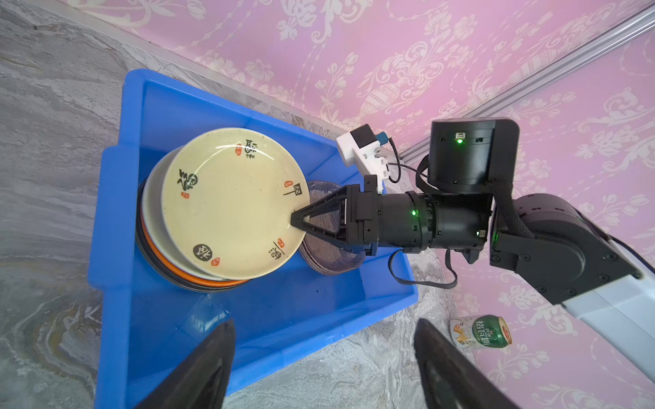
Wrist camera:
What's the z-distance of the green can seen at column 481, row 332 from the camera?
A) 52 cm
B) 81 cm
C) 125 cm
A)

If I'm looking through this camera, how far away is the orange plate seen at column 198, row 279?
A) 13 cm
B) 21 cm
B)

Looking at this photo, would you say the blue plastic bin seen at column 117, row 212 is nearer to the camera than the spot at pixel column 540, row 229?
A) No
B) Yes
B)

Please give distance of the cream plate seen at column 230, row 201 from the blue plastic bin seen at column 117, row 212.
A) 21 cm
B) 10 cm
B)

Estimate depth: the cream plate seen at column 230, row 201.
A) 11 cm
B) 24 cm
B)

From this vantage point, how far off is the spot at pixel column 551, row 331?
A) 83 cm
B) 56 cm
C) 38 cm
B)

